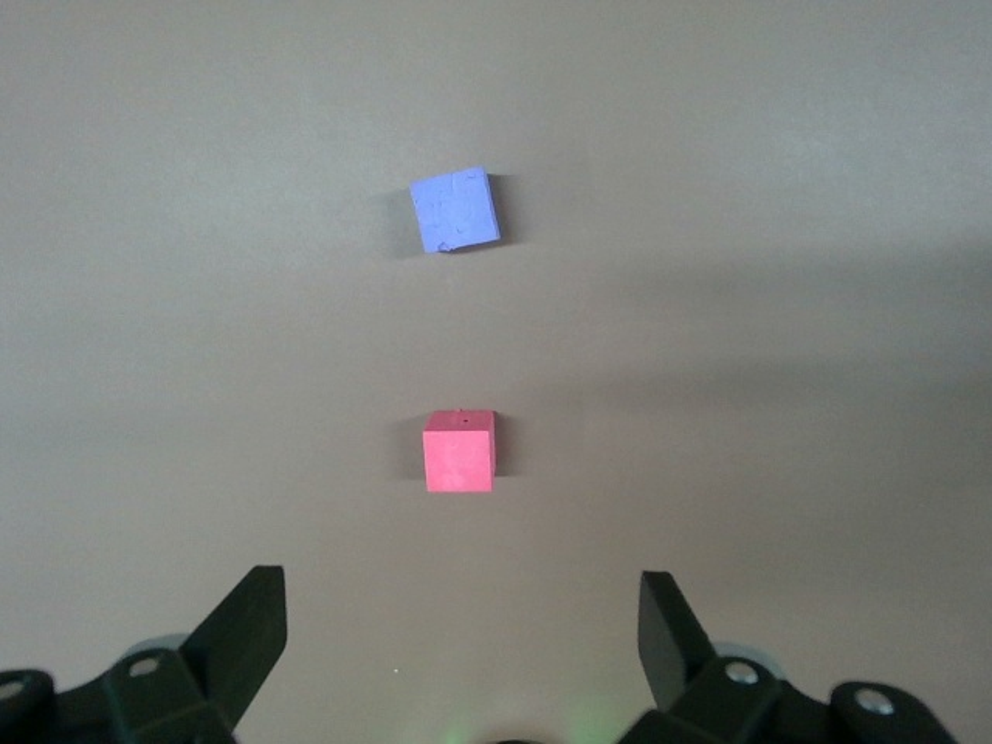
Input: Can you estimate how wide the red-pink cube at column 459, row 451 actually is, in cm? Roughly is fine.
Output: About 7 centimetres.
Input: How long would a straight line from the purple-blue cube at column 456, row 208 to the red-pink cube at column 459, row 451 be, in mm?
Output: The distance is about 211 millimetres.
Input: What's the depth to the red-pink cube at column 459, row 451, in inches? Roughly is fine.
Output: 21 inches or so.
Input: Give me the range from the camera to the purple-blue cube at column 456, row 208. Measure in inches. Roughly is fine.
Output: I'd say 19 inches.
